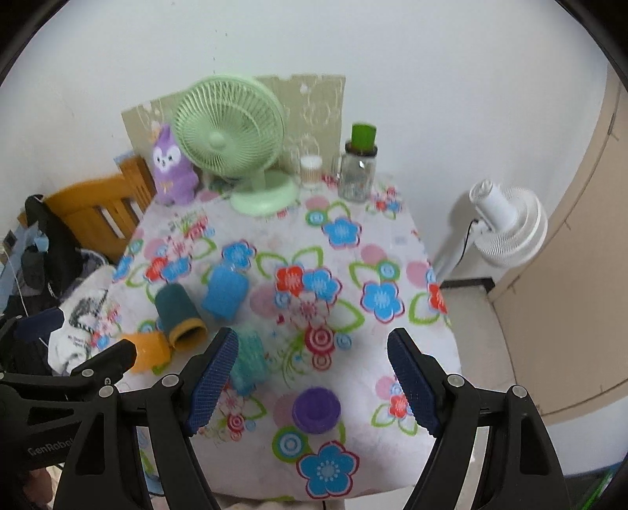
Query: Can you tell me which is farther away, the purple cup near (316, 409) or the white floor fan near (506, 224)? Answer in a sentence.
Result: The white floor fan, it's more distant.
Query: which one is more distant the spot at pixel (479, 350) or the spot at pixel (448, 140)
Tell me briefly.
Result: Looks like the spot at pixel (479, 350).
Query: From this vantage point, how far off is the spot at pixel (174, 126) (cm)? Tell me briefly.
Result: Roughly 34.2 centimetres.
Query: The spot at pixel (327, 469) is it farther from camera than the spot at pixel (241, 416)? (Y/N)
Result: N
